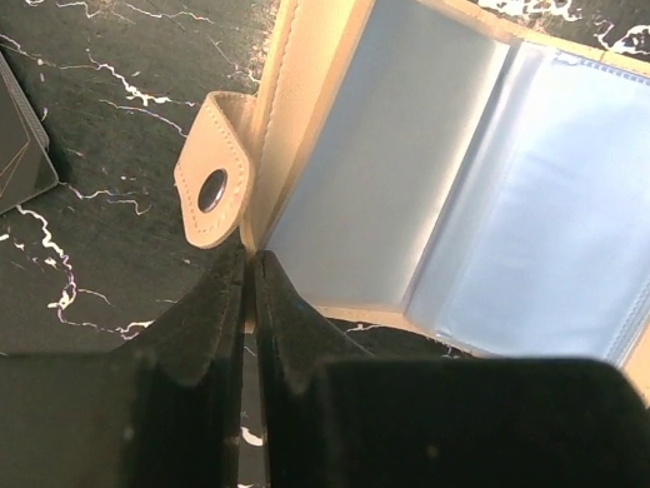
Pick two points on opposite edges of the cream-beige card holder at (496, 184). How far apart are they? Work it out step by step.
True span ≈ 10.1 cm
Edges: (422, 333), (529, 30)
Apparent span = sqrt((529 - 422)^2 + (333 - 30)^2) = 321 px
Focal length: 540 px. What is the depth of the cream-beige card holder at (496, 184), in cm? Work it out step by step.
Depth = focal length * true span / apparent span = 540 * 10.1 / 321 = 17.0 cm
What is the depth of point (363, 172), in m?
0.153
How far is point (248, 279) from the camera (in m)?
0.140
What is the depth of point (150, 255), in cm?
20.0
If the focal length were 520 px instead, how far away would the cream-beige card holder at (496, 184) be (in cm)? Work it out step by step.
Depth = focal length * true span / apparent span = 520 * 10.1 / 321 = 16.4 cm
